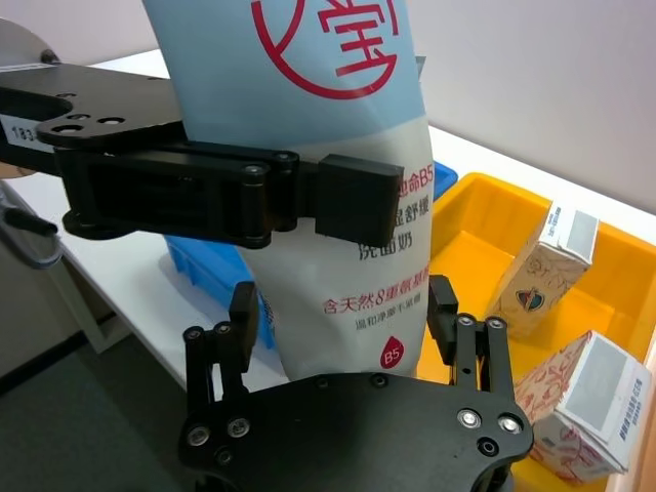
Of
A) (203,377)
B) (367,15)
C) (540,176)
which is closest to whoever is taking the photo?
(367,15)

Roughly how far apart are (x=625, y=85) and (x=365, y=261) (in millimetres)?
465

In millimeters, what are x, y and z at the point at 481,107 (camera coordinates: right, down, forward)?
(204, -185, 539)

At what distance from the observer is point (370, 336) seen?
11.4cm

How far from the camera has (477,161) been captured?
1.738 ft

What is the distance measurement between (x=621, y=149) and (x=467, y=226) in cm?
21.2

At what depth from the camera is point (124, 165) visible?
8.4 cm

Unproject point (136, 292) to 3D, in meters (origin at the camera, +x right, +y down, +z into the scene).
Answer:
(-0.172, 0.043, 0.358)

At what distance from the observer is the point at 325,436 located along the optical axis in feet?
0.348

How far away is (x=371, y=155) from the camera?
0.092m

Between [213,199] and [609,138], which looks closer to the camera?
[213,199]

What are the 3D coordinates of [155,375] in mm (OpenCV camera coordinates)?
(-438, 330, 1004)

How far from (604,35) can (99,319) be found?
3.783ft

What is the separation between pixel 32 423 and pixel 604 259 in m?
1.147

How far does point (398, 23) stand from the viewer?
8.7 centimetres

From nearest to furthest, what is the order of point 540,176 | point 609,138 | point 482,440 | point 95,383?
point 482,440, point 609,138, point 540,176, point 95,383

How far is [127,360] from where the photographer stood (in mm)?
1028

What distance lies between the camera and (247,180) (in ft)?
0.262

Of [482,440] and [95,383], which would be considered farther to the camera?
[95,383]

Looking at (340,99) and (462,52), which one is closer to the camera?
(340,99)

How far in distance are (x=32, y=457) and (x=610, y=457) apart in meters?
1.096

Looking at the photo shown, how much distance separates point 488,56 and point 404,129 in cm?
49.1

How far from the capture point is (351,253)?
102 millimetres
